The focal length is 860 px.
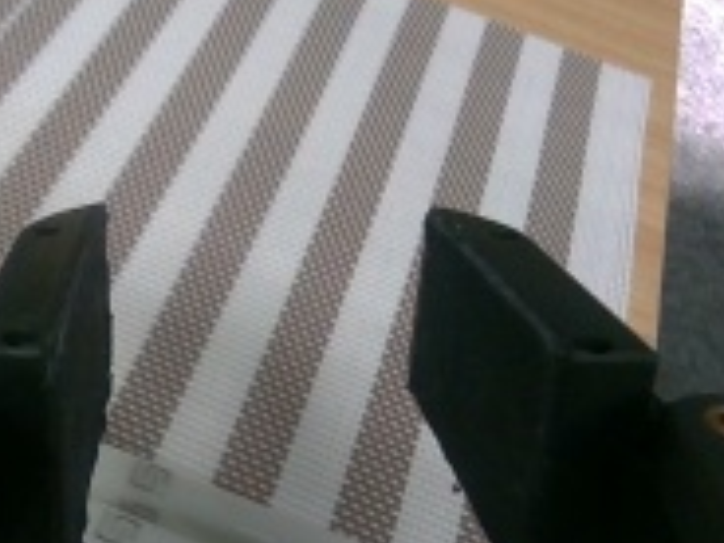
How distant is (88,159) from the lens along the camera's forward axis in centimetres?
18.5

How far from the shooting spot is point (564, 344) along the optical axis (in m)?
0.08

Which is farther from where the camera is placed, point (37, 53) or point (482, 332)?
point (37, 53)

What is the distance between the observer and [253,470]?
16.0cm

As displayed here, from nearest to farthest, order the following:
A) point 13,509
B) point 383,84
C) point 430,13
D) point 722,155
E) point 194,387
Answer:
point 13,509 < point 194,387 < point 383,84 < point 430,13 < point 722,155

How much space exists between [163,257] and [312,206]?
0.125 ft

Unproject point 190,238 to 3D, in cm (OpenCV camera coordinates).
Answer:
(-3.7, -0.7, 18.3)

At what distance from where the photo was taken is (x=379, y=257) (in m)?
0.20

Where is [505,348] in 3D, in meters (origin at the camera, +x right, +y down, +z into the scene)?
(0.013, 0.007, 0.084)

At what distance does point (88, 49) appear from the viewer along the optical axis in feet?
0.67

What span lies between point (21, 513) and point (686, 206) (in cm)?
120.8

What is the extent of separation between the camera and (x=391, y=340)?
0.18 meters

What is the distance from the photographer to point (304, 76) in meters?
0.22

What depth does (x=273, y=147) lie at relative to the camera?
0.20m

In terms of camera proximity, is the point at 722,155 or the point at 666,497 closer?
the point at 666,497

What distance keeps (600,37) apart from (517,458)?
208 millimetres

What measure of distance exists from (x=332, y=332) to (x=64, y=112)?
80 mm

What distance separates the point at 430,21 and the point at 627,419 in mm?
187

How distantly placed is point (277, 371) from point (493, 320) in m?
0.09

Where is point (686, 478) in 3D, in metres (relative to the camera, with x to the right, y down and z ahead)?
(0.023, 0.015, 0.071)

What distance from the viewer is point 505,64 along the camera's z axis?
245 mm

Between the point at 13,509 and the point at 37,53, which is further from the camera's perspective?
the point at 37,53

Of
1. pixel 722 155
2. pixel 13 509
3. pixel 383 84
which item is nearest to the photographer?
pixel 13 509
